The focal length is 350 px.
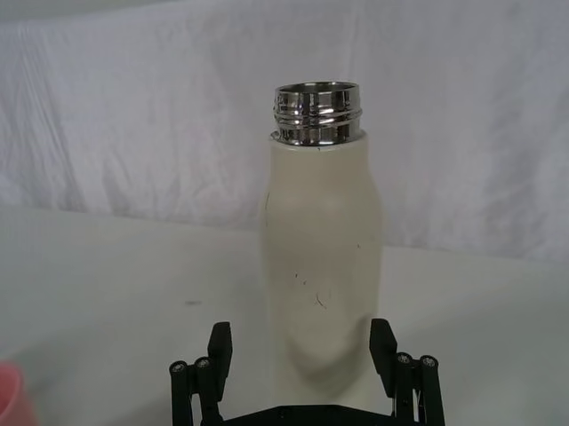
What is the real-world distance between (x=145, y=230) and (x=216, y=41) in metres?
0.295

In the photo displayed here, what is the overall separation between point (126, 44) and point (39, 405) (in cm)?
47.5

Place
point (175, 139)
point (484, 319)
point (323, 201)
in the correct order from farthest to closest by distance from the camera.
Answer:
point (175, 139) → point (484, 319) → point (323, 201)

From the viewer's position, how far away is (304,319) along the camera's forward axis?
0.578 feet

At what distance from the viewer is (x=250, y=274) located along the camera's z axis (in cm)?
42.0

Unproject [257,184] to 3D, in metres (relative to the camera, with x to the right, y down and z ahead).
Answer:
(-0.047, -0.054, 0.553)

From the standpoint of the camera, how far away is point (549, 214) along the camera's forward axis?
17.62 inches

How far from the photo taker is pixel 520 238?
47.1 centimetres

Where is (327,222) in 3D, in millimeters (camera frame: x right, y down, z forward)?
(18, 2, 154)

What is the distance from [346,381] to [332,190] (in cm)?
11.7

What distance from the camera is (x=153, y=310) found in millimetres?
376

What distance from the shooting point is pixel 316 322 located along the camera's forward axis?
17.6cm

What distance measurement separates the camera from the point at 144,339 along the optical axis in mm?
338

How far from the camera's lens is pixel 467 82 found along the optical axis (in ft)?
1.331

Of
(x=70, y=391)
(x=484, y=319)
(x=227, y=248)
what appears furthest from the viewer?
(x=227, y=248)

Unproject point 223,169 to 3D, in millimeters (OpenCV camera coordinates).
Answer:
(-102, -79, 561)

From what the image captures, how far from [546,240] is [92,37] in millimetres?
716

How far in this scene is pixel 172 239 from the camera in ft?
1.679

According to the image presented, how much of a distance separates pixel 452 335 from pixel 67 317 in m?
0.392

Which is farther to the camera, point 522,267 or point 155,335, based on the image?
point 522,267

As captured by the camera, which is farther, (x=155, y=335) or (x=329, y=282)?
(x=155, y=335)

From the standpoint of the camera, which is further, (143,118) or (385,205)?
(143,118)

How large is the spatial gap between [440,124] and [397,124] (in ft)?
0.168
